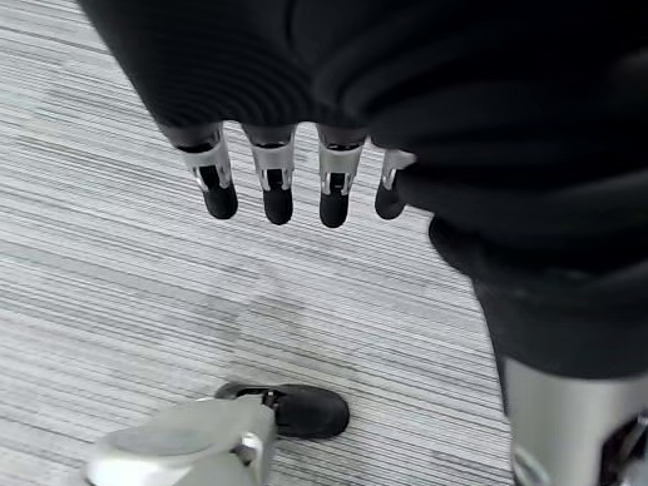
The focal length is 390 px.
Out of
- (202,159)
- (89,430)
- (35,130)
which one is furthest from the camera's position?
(35,130)

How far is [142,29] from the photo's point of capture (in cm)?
6.3

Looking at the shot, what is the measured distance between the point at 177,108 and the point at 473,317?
0.601 metres

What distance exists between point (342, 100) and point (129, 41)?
36mm

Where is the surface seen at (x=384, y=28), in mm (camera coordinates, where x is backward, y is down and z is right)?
(-49, -26, 7)

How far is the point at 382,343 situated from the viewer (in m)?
0.575

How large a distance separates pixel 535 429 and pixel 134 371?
558mm

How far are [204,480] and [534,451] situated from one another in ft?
0.615

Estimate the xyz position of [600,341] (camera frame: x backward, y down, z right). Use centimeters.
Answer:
(-6.6, 1.7, 4.7)

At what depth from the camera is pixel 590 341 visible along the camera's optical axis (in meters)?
0.066

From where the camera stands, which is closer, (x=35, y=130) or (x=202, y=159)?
(x=202, y=159)

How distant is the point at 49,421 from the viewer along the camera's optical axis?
49.8cm

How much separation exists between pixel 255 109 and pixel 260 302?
52.3 centimetres

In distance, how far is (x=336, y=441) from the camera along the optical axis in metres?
0.521

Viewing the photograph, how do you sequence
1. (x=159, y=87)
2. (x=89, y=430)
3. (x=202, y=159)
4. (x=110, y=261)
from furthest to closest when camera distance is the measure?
1. (x=110, y=261)
2. (x=89, y=430)
3. (x=202, y=159)
4. (x=159, y=87)

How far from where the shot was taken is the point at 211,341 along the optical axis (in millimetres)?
556

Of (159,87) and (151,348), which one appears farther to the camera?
(151,348)

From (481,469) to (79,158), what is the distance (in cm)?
76.7

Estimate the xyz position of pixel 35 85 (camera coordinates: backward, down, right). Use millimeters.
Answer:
(-688, -267, -491)

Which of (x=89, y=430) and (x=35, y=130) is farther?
(x=35, y=130)

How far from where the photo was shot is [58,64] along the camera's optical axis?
709 millimetres

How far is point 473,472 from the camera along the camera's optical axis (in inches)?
20.47

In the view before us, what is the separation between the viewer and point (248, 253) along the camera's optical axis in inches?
24.02
